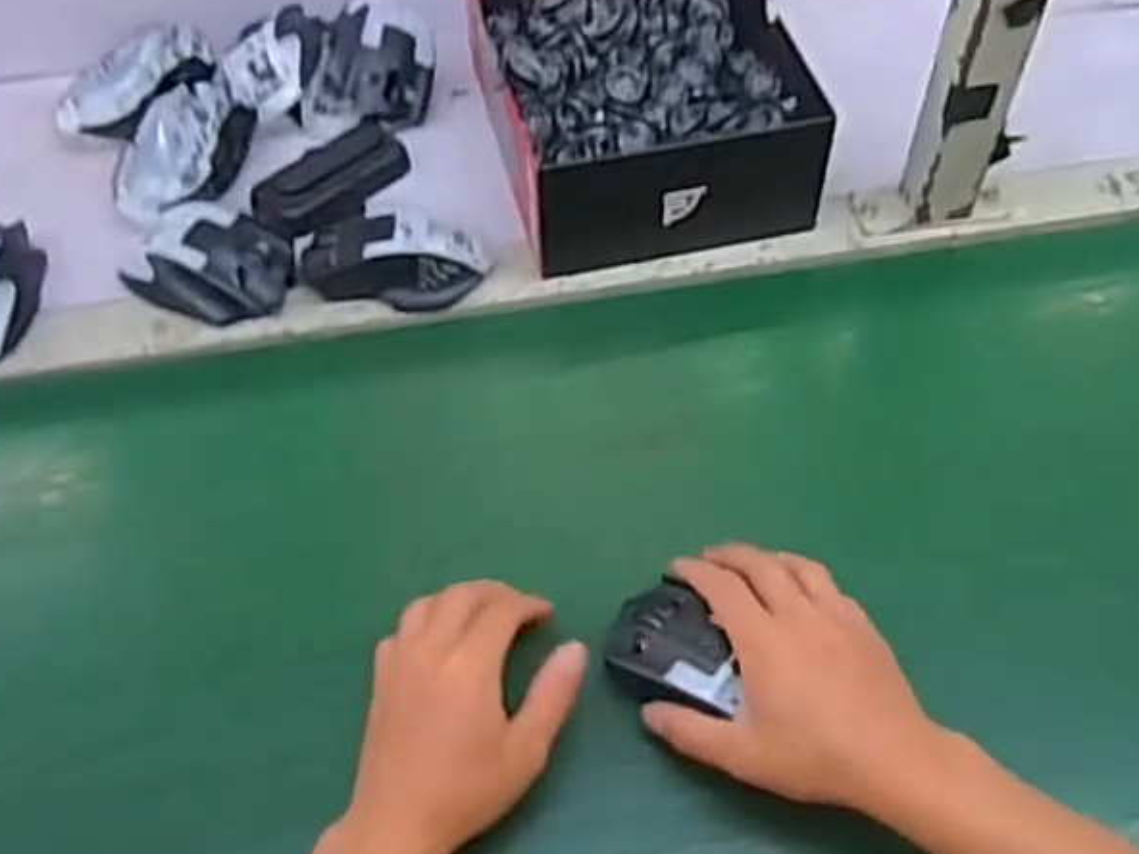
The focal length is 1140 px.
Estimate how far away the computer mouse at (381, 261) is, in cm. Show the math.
Edge pixels: (302, 247), (487, 275)
True size ≈ 11.7 cm
Size in pixels = √((487 - 302)² + (275 - 247)²) = 187 px
Distance = focal length × true size / size in pixels = 1140 × 11.7 / 187 = 71.3 cm
